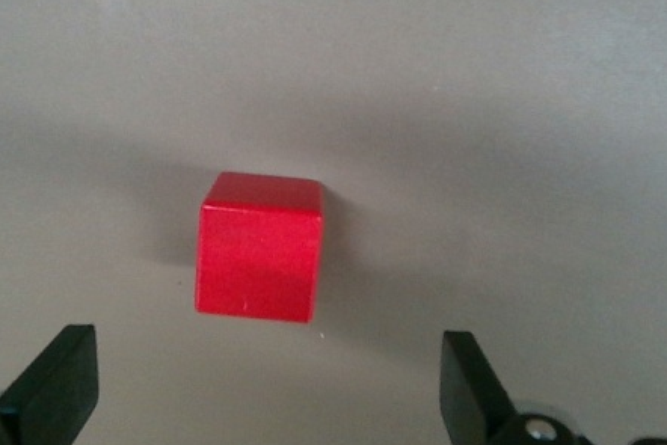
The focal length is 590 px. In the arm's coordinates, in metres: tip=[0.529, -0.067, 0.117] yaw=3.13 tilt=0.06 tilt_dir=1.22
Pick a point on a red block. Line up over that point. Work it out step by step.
Red block: at (260, 233)
Going straight down, the gripper lands at: (283, 279)
Offset right in the picture ≈ -0.008 m
Offset up in the picture ≈ 0.019 m
Picture right, in the arm's axes = (cos(yaw), sin(yaw)) = (cos(3.13), sin(3.13)) = (-1.000, 0.012)
Picture up, in the arm's axes = (-sin(yaw), cos(yaw)) = (-0.012, -1.000)
Move = offset right × picture right + offset up × picture up = -0.008 × (-1.000, 0.012) + 0.019 × (-0.012, -1.000) = (0.008, -0.019) m
Target = tip + move = (0.529, -0.067) + (0.008, -0.019) = (0.537, -0.086) m
Distance to move = √(0.008² + (-0.019)²) = 0.021 m
Lined up before the move (within 0.02 m)? 0.021 ≥ 0.02, so no
